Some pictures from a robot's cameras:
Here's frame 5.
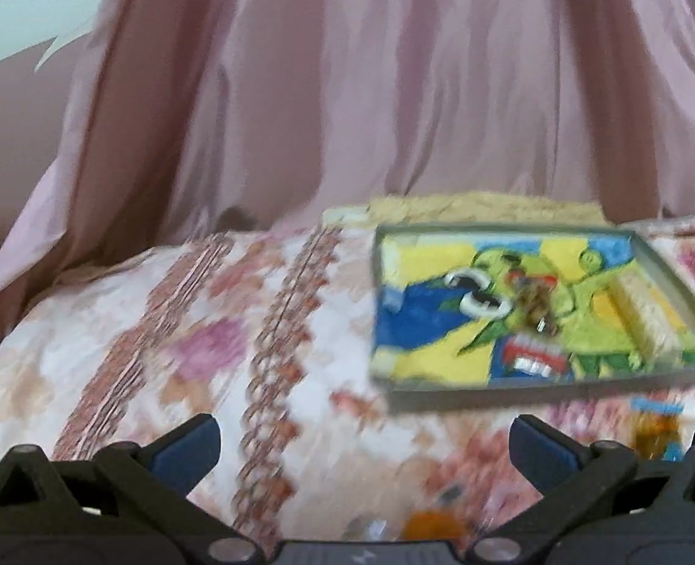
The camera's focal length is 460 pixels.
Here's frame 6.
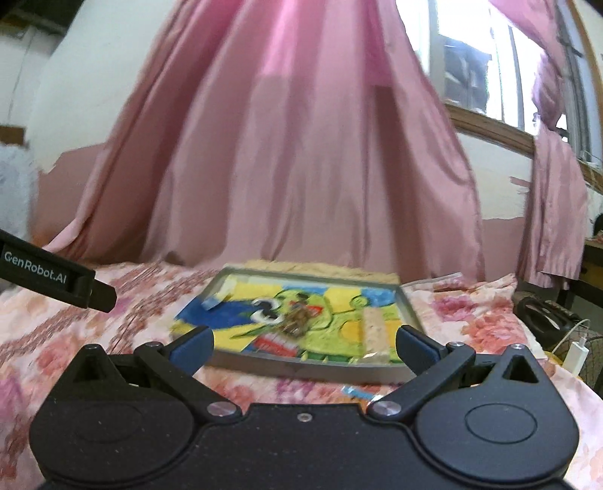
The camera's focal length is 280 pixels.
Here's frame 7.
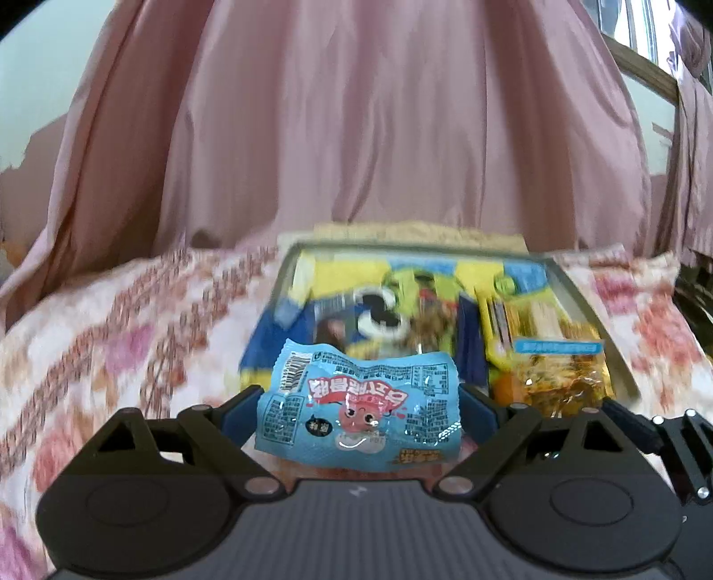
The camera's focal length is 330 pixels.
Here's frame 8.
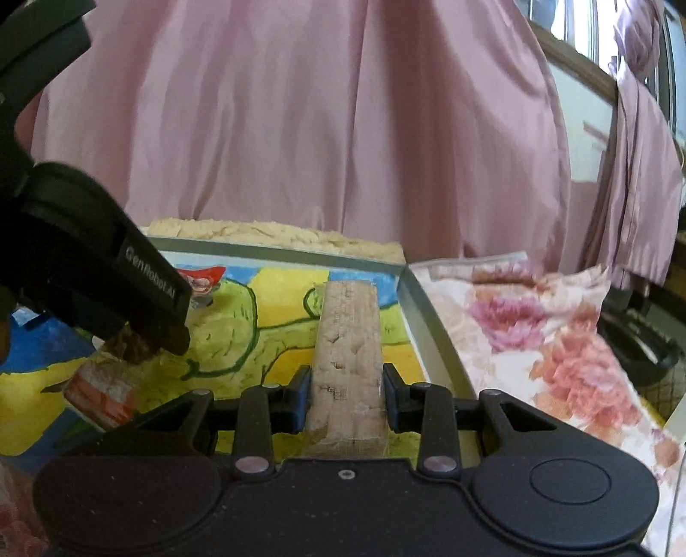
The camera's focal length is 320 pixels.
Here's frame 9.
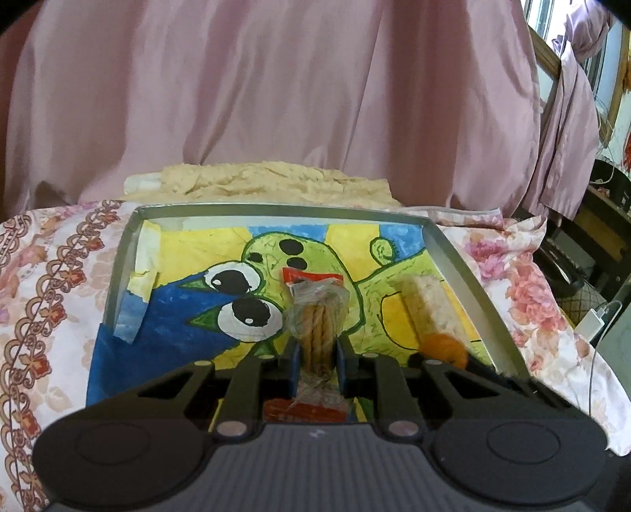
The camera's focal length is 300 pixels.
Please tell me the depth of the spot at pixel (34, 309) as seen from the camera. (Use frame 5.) About 461 mm.
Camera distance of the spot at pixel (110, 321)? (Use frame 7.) Approximately 357 mm.
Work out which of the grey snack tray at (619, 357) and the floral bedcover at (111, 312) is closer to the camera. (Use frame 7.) The closer one is the grey snack tray.
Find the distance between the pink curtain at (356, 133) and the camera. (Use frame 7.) 521 mm from the camera.
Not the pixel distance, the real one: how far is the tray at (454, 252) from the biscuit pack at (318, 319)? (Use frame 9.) roughly 254 mm
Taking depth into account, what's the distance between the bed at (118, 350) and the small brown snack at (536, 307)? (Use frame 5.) Roughly 433 mm in a straight line.
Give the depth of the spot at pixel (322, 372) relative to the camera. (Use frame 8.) The camera is 126 mm from the spot at pixel (322, 372).
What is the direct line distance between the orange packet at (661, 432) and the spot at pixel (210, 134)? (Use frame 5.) Looks like 658 mm.
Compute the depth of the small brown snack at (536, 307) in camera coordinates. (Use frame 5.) Depth: 415 mm.
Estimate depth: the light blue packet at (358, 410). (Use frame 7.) That's 134 mm.
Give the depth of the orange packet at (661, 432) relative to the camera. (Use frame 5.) 336 mm or so.
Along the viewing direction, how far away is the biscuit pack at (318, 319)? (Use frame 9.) It's about 142 mm away.
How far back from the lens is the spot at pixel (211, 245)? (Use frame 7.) Roughly 562 mm from the viewpoint.
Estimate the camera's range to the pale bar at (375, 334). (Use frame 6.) I'd say 383 mm.
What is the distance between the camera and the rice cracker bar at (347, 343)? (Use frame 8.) About 142 mm.
